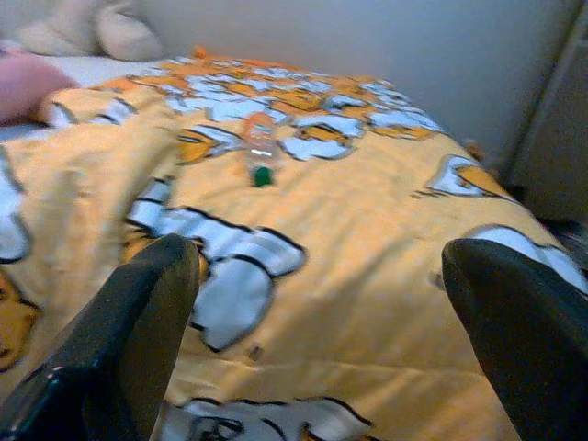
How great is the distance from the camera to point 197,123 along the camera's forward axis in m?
0.697

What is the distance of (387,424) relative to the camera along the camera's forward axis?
44.5cm

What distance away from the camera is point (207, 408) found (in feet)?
1.404

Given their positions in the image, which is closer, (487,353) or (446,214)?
(487,353)

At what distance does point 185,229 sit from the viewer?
1.391 ft

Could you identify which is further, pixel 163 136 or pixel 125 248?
pixel 163 136

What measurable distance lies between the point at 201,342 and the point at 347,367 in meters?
0.166

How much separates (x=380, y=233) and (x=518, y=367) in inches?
14.58

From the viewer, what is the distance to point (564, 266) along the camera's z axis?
460mm

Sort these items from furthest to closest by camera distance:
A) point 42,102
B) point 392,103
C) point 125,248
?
point 392,103, point 42,102, point 125,248

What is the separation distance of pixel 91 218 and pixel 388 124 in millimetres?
607

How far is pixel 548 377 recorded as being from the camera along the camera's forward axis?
0.215ft

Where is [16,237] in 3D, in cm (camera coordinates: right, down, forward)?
(-29.8, 2.2, 39.8)

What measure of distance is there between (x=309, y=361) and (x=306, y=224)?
155mm

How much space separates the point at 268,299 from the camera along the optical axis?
0.405 metres

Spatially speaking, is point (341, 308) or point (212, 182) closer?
point (341, 308)

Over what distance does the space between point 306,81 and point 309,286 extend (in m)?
0.960

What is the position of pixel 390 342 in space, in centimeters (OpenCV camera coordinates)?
(10.7, 14.0, 41.8)

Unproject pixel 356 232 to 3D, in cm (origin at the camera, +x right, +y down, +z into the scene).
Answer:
(7.2, 1.8, 43.9)

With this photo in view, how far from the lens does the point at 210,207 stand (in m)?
0.450

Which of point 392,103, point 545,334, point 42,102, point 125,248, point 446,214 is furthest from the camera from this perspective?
point 392,103

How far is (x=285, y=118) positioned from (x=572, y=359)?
29.19 inches

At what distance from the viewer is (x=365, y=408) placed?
0.439 m
